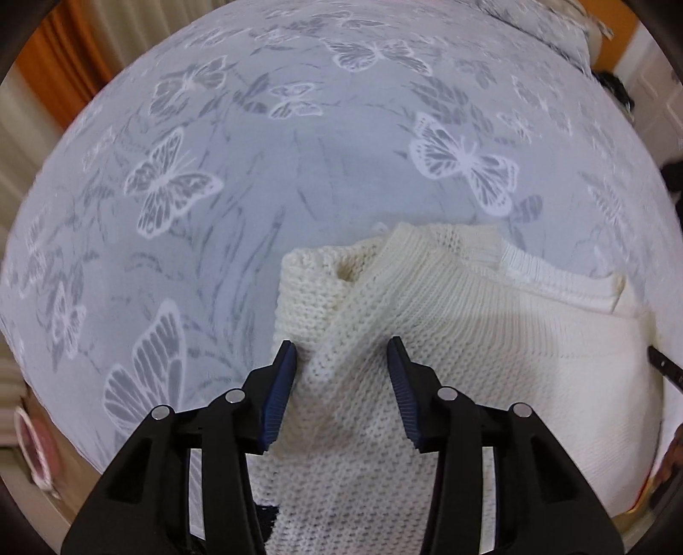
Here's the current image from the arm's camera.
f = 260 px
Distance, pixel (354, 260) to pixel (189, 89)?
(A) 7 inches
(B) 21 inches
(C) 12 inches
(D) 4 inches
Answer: (C)
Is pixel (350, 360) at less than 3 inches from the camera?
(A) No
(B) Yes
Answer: (A)
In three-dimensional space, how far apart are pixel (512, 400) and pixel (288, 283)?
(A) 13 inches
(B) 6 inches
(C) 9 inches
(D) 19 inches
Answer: (B)
